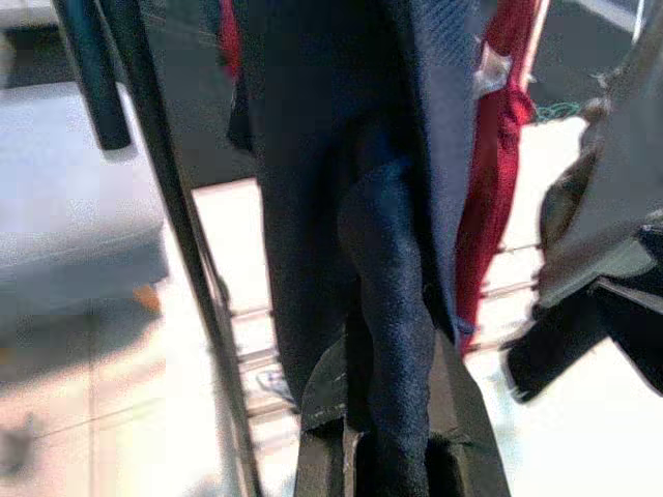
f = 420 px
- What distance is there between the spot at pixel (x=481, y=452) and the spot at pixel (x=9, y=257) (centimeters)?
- around 79.0 cm
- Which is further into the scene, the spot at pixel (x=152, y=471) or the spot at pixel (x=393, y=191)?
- the spot at pixel (x=152, y=471)
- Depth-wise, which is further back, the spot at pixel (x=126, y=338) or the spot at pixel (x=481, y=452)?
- the spot at pixel (x=126, y=338)
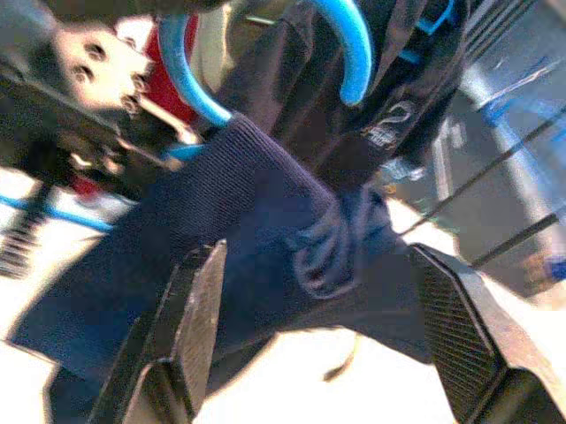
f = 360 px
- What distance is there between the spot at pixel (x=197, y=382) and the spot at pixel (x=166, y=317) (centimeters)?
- around 1.8 cm
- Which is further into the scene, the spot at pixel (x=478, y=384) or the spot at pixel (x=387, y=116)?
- the spot at pixel (x=387, y=116)
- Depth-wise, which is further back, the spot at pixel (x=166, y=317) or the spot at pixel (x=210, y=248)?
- the spot at pixel (x=210, y=248)
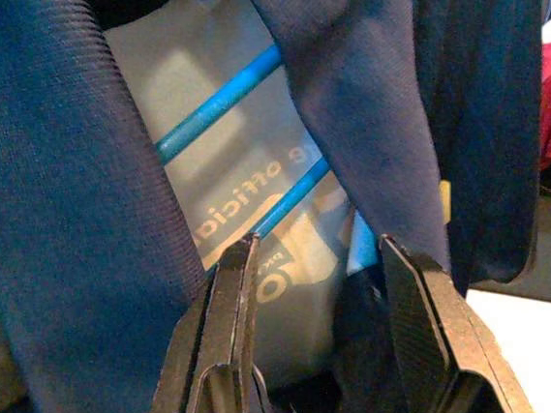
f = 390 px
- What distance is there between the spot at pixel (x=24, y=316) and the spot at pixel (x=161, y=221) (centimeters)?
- around 4.6 cm
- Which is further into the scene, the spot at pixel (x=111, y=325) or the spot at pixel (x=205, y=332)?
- the spot at pixel (x=111, y=325)
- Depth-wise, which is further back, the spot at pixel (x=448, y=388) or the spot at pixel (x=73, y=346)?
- the spot at pixel (x=73, y=346)
